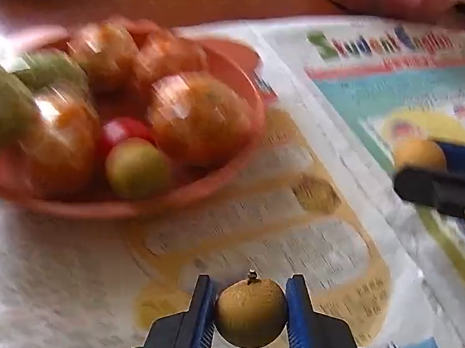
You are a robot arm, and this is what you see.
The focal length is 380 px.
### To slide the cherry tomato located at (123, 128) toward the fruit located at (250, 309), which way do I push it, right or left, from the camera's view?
Right.

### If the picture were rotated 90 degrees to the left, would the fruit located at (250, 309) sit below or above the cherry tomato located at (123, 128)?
Above.

